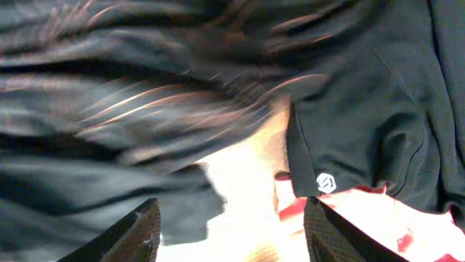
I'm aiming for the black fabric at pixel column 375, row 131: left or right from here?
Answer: right
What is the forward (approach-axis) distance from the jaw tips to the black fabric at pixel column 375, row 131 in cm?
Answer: about 10.4cm
